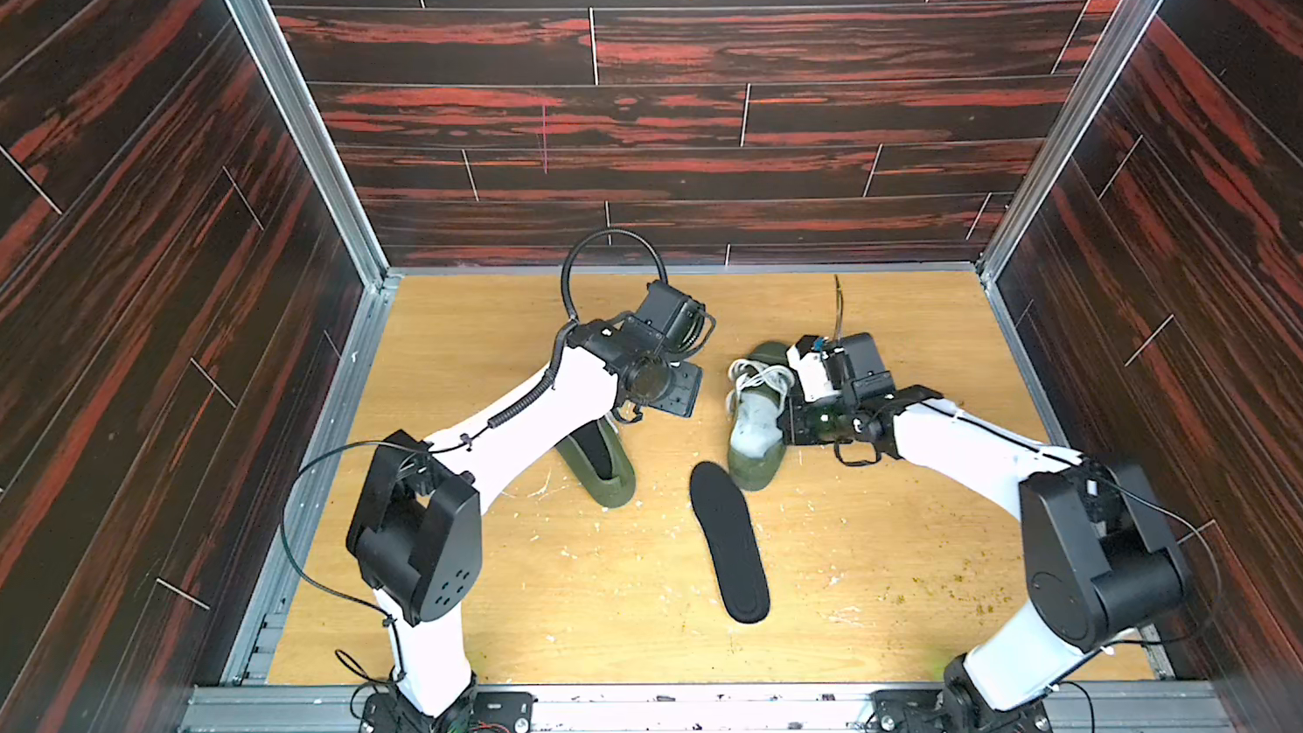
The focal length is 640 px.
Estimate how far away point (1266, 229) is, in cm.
69.2
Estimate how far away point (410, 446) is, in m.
0.487
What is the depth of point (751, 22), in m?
0.881
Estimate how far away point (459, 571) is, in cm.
49.0
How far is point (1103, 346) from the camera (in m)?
0.947
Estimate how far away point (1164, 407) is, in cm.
83.4
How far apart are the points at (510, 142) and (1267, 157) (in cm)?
95.8
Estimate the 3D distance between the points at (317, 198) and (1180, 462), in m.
1.325
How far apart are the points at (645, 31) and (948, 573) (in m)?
0.845
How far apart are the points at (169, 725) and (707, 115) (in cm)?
104.5
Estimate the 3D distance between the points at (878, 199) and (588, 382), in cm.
76.7
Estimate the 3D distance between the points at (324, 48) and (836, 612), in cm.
104.7
